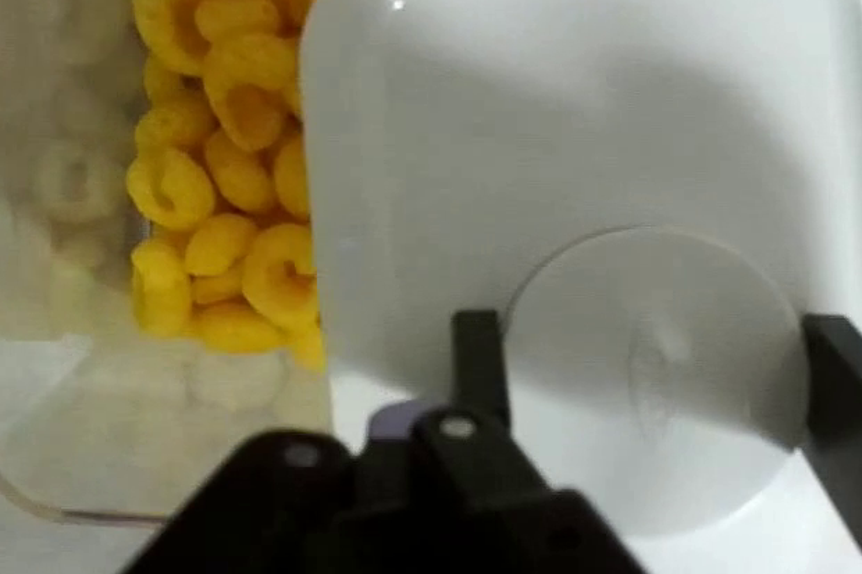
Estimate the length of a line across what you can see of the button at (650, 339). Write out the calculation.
Physical span ≈ 5.1 cm
Edges: (635, 228), (679, 538)
Span in the image = √((679 − 635)² + (538 − 228)²) = 313 px
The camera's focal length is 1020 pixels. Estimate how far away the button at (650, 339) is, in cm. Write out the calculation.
Distance = focal length × physical span ÷ span in the image = 1020 × 5.1 ÷ 313 = 16.6 cm
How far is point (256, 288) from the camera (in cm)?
33.7
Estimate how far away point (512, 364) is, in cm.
16.6
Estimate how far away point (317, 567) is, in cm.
11.3
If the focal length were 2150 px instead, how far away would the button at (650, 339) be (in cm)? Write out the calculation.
Distance = focal length × physical span ÷ span in the image = 2150 × 5.1 ÷ 313 = 35.0 cm
